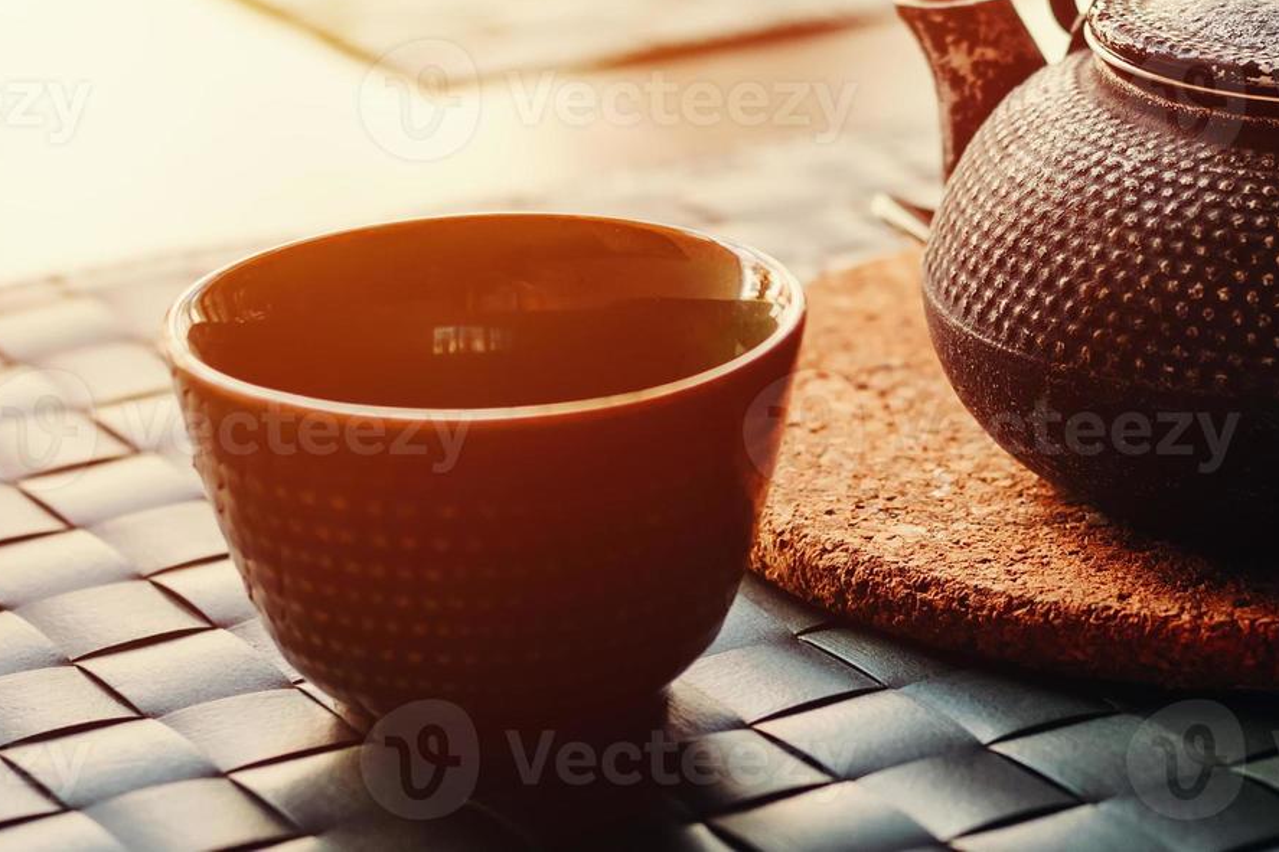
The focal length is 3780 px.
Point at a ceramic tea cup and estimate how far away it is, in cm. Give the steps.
Position in the image: (492, 450)
Edge pixels: (199, 456), (772, 450)
Apparent size = √((772 − 199)² + (456 − 450)²) = 573 px
Real size ≈ 8.5 cm
Depth = focal length × real size ÷ apparent size = 3780 × 8.5 ÷ 573 = 56.1 cm
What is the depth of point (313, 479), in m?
0.545
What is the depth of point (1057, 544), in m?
0.618
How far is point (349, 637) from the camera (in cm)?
55.6
